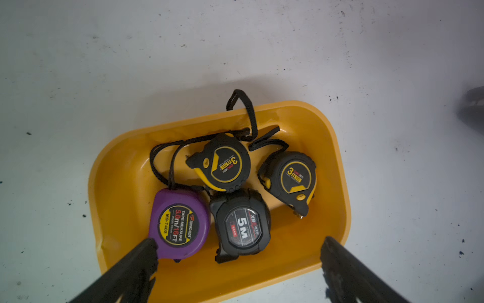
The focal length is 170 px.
How wide does the hand have to open to take the black tape measure at x=239, y=209?
=> Maybe 6 cm.
